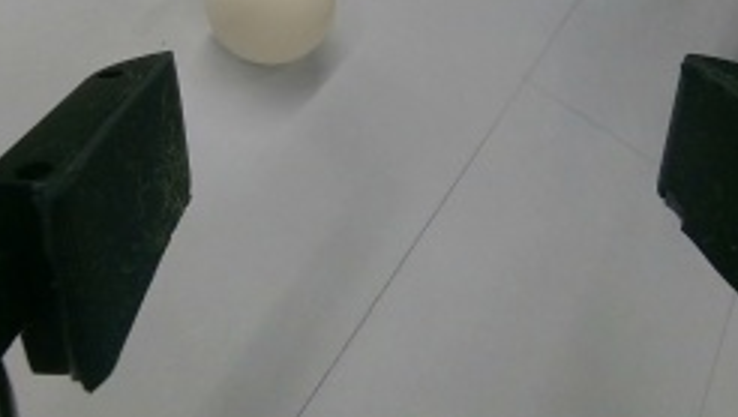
1. how far away is point (484, 229) from the camera in this shot
In mm, please. Number only.
196
2. Tell me the distance from the camera to point (10, 13). In mm, please. Number only.
198
3. Find the distance between point (304, 370) and the camera. In mm, please. Number only.
167
4. Now determine: point (556, 103) or point (484, 328), which is farther from the camera?
point (556, 103)
5. So how far away from us is point (313, 211) in this picture? In mm, please. Number only.
187
6. How far is point (484, 328) from point (304, 370)? In mm, please. Number only.
51
7. depth from camera for point (148, 307)
In mm, please. Number only.
166
8. Find the distance between point (313, 211) and point (148, 307). In mm, please. Number only.
51
